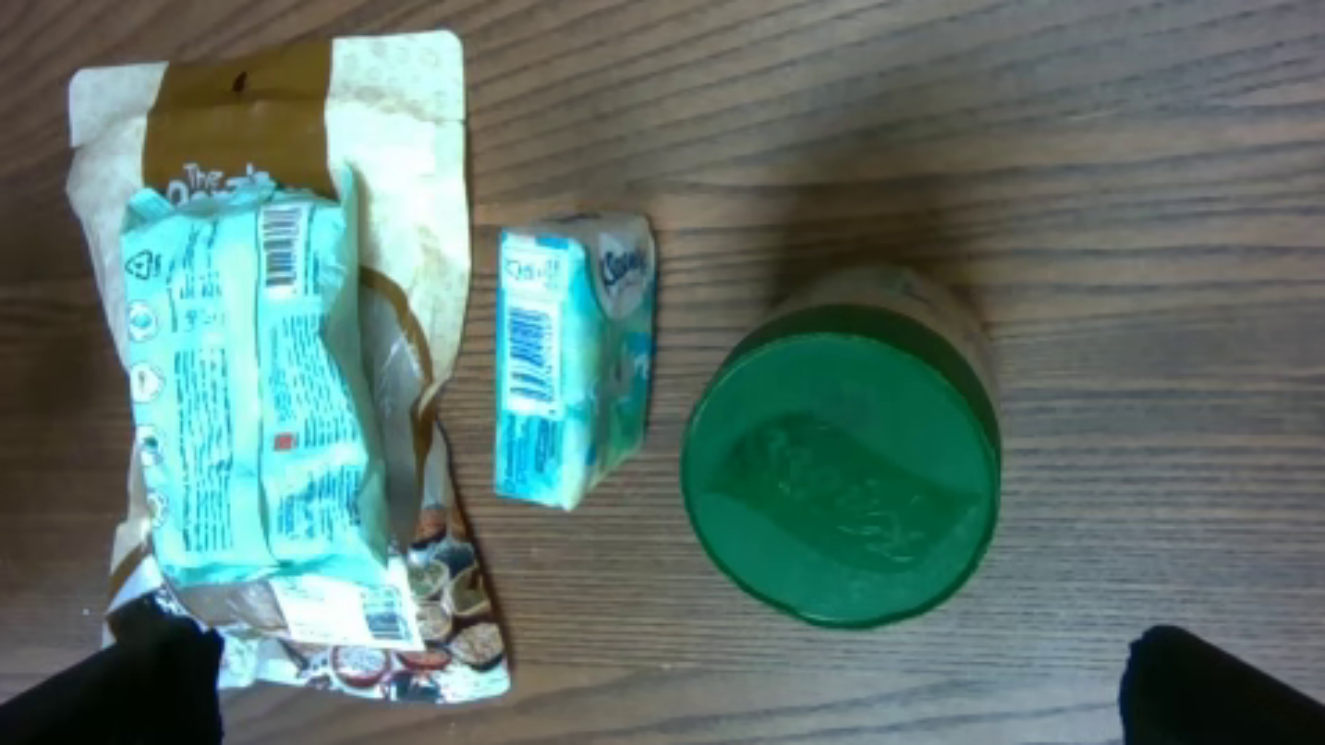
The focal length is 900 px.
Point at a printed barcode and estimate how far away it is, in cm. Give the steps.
Location: (278, 228)
Edges: (284, 209), (284, 289)
Size in the image = 289 - 209 = 80 px
True size ≈ 2.4 cm
Distance from the camera = focal length · true size / size in the image = 900 · 2.4 / 80 = 27.0 cm
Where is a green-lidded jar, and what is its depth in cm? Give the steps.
Location: (846, 441)
Edges: (686, 447), (999, 447)
Size in the image = 999 - 686 = 313 px
True size ≈ 6.2 cm
Distance from the camera = focal length · true size / size in the image = 900 · 6.2 / 313 = 17.8 cm
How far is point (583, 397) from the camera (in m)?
0.234
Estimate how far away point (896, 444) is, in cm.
17.7
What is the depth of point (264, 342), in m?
0.268
